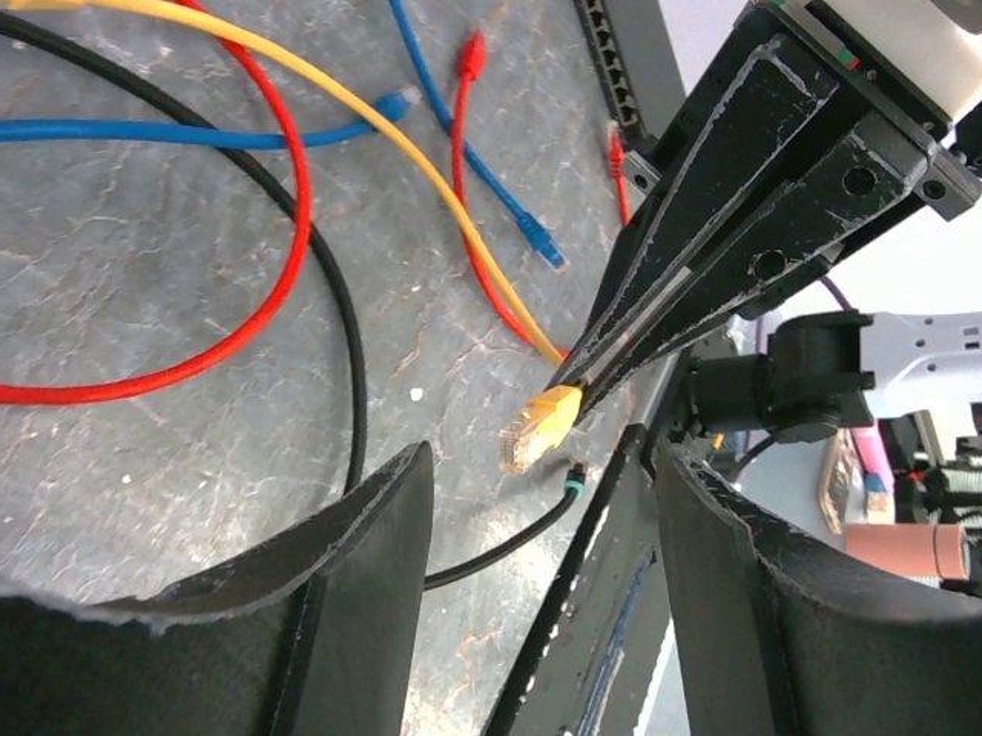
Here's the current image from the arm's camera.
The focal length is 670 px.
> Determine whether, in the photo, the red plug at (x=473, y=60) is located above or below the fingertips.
In the photo, the red plug at (x=473, y=60) is above the fingertips.
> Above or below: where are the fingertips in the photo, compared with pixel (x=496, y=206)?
In the photo, the fingertips are below pixel (x=496, y=206).
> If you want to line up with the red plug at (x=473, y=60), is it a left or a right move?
My answer: left.
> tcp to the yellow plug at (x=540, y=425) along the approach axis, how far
Approximately 2.1 cm.
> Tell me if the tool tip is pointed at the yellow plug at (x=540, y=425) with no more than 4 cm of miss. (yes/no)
yes
